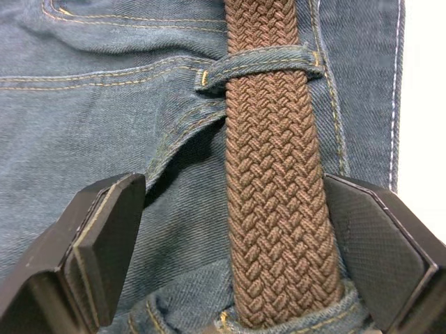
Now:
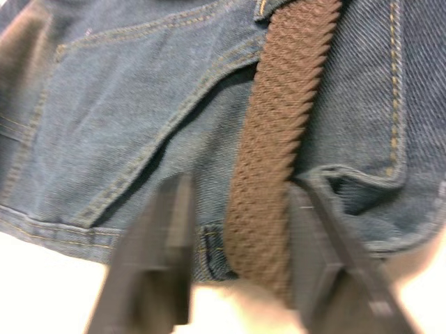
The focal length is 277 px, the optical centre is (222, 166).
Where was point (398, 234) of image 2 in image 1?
out of view
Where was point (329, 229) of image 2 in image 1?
on the gripper
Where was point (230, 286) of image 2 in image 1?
out of view
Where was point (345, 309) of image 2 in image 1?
on the gripper
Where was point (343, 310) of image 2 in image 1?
on the gripper
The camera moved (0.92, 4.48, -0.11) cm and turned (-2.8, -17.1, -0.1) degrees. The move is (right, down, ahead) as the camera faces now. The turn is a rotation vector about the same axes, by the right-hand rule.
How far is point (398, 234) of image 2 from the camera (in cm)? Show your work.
Match in image 1: out of view, so can't triangulate
Depth by eye ≈ 8.7 cm
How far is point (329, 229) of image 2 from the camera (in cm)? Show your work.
Match in image 1: it moves with the camera, so can't triangulate
Depth by eye ≈ 6.7 cm
